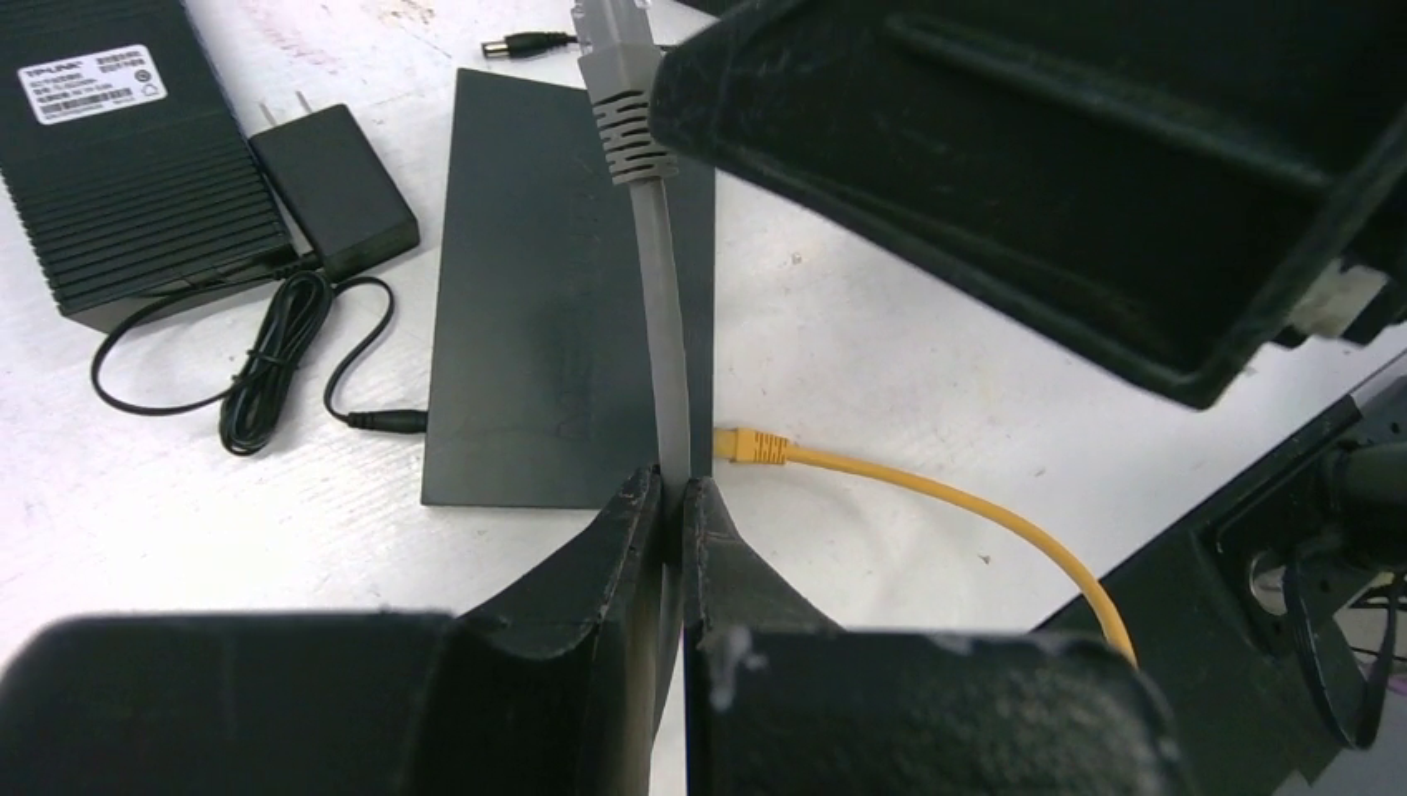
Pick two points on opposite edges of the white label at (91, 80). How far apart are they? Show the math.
True size ≈ 2.0 cm
Opposite edges: (86, 55), (99, 114)
Size in pixels = √((99 − 86)² + (114 − 55)²) = 60 px
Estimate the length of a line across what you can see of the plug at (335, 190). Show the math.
True size ≈ 3.4 cm
Opposite edges: (292, 217), (380, 163)
Size in pixels = √((380 − 292)² + (217 − 163)²) = 103 px
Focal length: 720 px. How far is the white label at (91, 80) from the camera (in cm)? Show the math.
Depth = focal length × true size / size in pixels = 720 × 2.0 / 60 = 24.0 cm
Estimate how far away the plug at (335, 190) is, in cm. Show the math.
Depth = focal length × true size / size in pixels = 720 × 3.4 / 103 = 23.8 cm
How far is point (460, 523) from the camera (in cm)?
25.9
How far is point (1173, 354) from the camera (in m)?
0.076
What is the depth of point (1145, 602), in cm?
33.1
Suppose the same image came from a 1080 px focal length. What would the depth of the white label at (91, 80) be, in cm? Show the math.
Depth = focal length × true size / size in pixels = 1080 × 2.0 / 60 = 36.0 cm
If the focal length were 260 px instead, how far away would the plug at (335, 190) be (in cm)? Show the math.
Depth = focal length × true size / size in pixels = 260 × 3.4 / 103 = 8.6 cm
